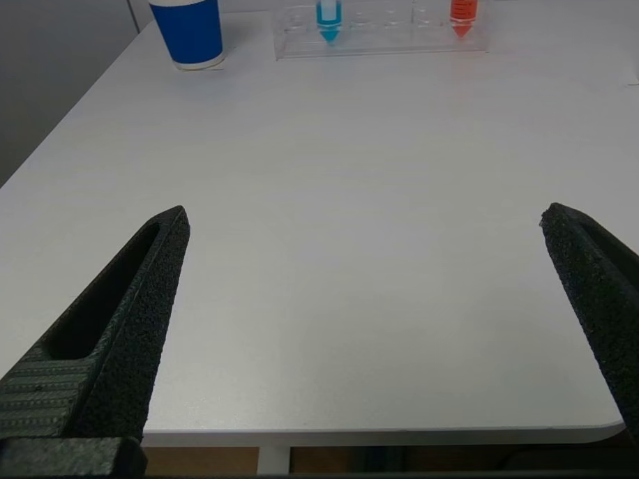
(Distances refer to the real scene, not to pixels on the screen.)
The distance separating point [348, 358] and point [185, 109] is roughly 12.3 inches.
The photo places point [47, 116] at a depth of 33.3 inches.
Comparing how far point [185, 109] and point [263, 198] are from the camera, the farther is point [185, 109].
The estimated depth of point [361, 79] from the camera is 18.0 inches.
